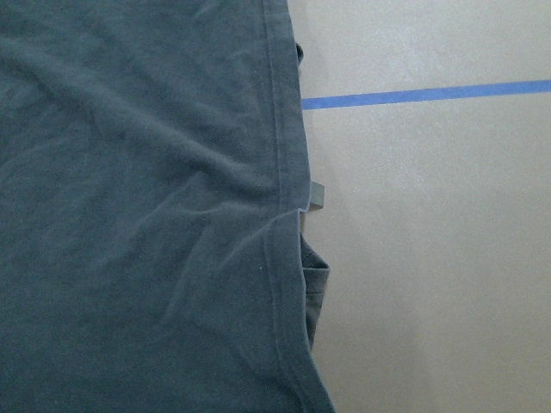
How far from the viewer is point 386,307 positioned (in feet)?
0.819

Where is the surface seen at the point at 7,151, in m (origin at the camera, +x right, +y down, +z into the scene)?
(-0.220, -0.044, 0.324)

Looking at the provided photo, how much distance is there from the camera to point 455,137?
28.3 cm

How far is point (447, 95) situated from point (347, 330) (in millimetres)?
186

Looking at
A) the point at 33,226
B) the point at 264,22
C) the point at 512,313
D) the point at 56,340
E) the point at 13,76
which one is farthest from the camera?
the point at 13,76

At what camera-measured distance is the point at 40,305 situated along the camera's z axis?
0.271 meters

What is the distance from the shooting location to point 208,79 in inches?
12.50

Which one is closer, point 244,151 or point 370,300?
point 370,300

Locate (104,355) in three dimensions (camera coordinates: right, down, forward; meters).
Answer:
(-0.110, 0.096, 0.253)

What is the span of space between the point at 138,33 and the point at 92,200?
15.5 cm

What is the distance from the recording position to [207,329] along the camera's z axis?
24.0cm

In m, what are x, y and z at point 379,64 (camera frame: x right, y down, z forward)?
(0.081, -0.110, 0.313)

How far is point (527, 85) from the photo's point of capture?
28.9cm

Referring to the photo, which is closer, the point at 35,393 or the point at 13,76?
the point at 35,393

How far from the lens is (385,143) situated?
0.289 metres

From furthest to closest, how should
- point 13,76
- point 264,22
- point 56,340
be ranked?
point 13,76, point 264,22, point 56,340

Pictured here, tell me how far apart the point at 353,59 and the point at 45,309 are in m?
0.291

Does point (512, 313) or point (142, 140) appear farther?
point (142, 140)

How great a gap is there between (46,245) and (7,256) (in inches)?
1.18

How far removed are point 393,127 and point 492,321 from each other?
14.5 cm

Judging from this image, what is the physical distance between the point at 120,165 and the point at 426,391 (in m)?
0.261

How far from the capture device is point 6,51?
0.358 meters

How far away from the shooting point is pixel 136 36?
1.137 feet
